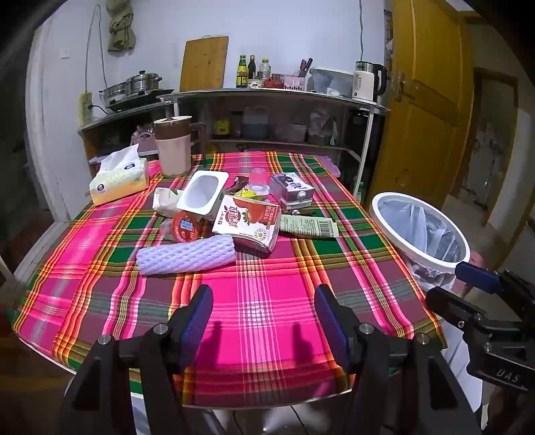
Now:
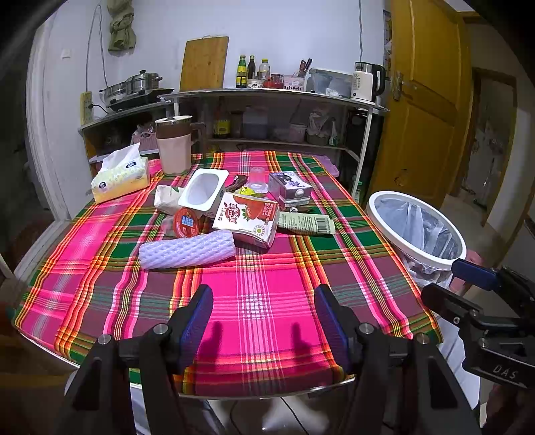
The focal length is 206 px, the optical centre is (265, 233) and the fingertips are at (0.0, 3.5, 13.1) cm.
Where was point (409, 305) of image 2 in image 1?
[413, 310]
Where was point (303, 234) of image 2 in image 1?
[305, 238]
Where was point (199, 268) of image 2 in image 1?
[199, 274]
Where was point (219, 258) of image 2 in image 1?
[219, 264]
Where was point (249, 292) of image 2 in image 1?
[251, 298]
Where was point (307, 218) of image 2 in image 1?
[309, 221]
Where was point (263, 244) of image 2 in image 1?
[265, 248]
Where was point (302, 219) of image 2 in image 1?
[304, 222]
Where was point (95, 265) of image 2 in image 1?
[93, 270]
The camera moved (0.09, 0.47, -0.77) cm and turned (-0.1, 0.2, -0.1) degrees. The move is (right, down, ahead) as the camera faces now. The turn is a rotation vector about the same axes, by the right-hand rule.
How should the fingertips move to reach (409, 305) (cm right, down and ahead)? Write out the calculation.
In image 1: (413, 310)
Lens distortion: too large to triangulate
Depth by eye ≈ 19.0 cm
Right of the camera ≈ 17.1 cm
Down from the camera ≈ 8.4 cm
From the fingertips = (right, down, depth) - fingertips = (17.1, 8.4, 19.0) - (0.0, 3.5, 13.1) = (17.1, 4.9, 5.9) cm
Would closing now pinch that exact spot? no
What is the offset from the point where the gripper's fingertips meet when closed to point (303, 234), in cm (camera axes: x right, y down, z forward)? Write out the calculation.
In image 1: (305, 238)
Lens distortion: small
Without the rotation = (305, 238) rotated by (0.1, -0.2, 0.1) degrees = (304, 238)
Parallax in y = 238 - 234 = 4 px, too small to triangulate
Depth by eye ≈ 28.7 cm
Right of the camera = (x - centre x) · depth / focal length = (303 - 265) · 28.7 / 206 = 5.3 cm
Down from the camera = (y - centre y) · depth / focal length = (234 - 233) · 28.7 / 206 = 0.1 cm
From the fingertips = (right, down, depth) - fingertips = (5.3, 0.1, 28.7) - (0.0, 3.5, 13.1) = (5.3, -3.4, 15.6) cm
Would closing now pinch that exact spot? no
